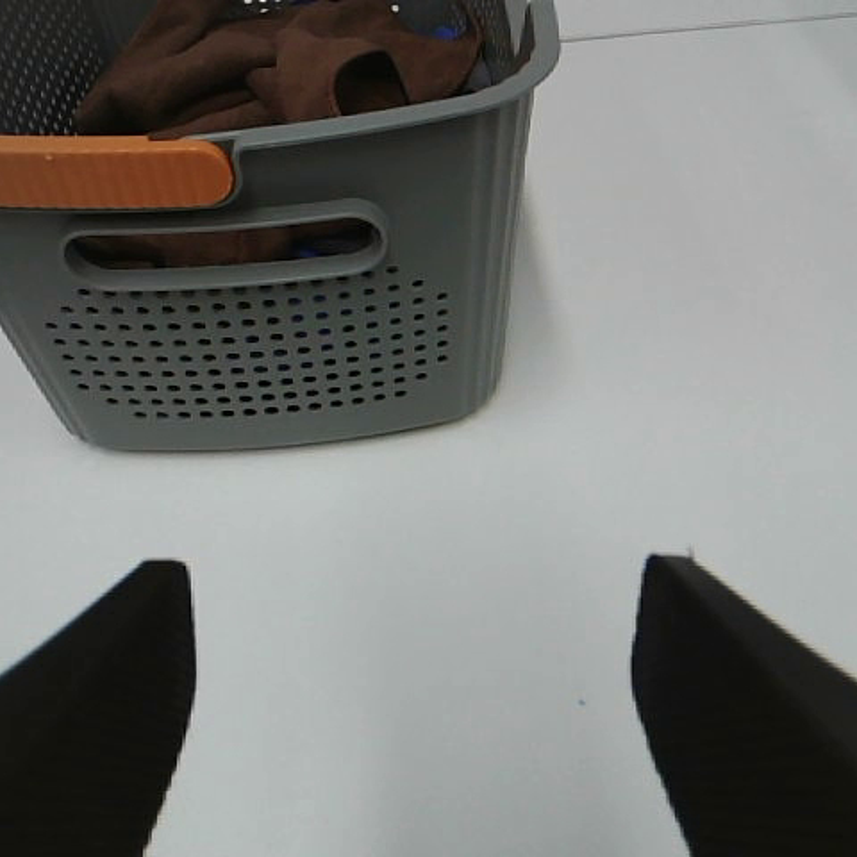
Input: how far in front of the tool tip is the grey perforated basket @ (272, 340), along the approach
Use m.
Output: 0.260 m more.
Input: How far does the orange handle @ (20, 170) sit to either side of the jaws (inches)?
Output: Looks like 5.1 in to the left.
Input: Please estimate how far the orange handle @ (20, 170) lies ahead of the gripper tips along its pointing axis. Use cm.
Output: Roughly 20.6 cm ahead of the tips.
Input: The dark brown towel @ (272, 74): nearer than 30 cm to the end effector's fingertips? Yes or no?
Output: No
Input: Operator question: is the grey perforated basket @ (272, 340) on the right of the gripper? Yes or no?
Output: No
